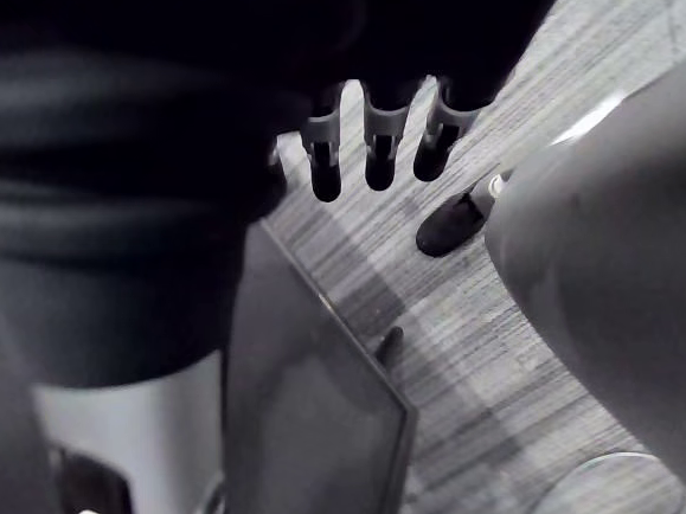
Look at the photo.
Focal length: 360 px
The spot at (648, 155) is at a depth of 0.07 m.
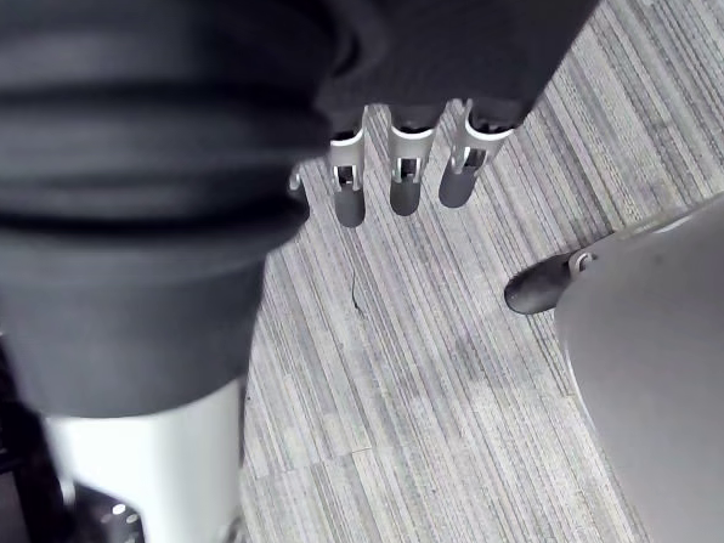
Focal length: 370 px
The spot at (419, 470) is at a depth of 0.64 m.
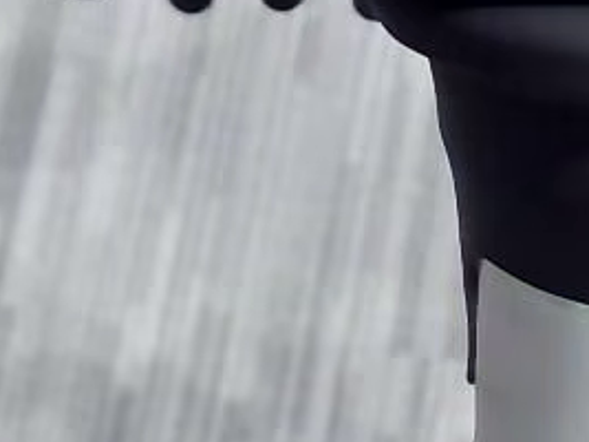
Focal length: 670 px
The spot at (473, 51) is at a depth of 0.06 m.
